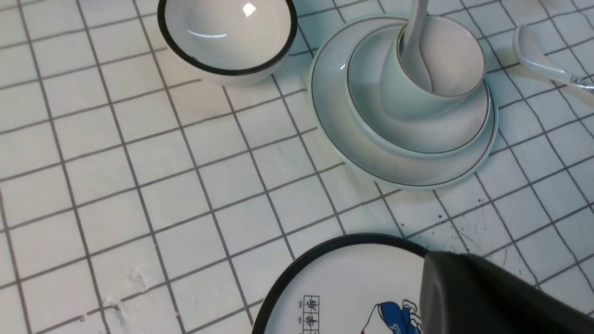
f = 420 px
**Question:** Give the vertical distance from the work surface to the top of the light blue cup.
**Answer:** 8.7 cm.

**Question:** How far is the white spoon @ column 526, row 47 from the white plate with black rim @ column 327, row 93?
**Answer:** 22.4 cm.

